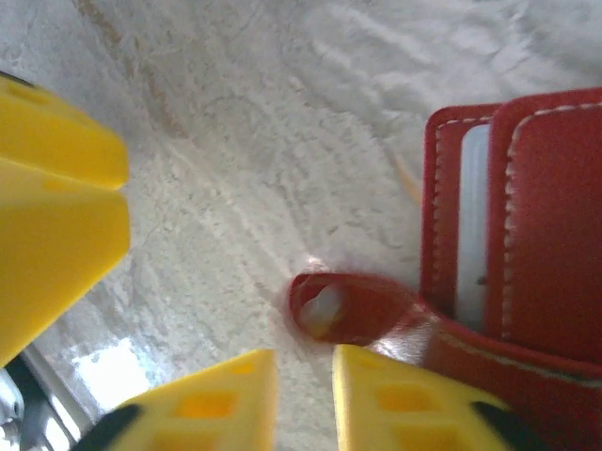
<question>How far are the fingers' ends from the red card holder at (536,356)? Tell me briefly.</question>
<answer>From the end effector fingertips to the red card holder at (536,356) it is 5.2 centimeters.</answer>
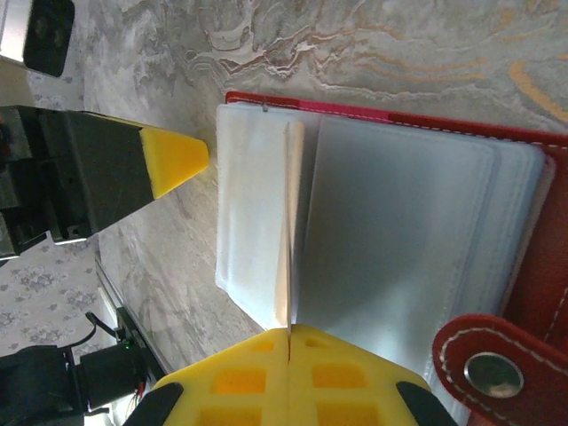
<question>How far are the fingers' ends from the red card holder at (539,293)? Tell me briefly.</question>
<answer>From the end effector fingertips to the red card holder at (539,293) it is 6.1 centimeters.</answer>
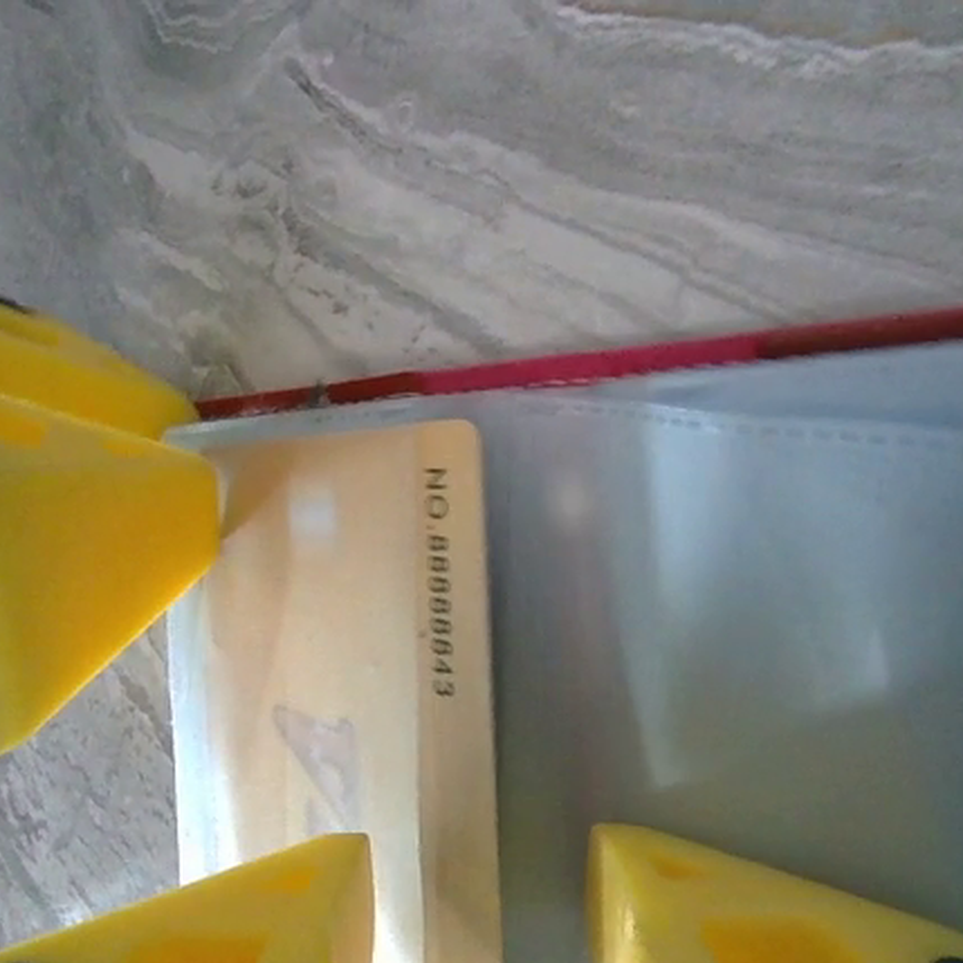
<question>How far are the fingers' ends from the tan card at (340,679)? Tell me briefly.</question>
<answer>From the end effector fingertips to the tan card at (340,679) it is 3.2 centimeters.</answer>
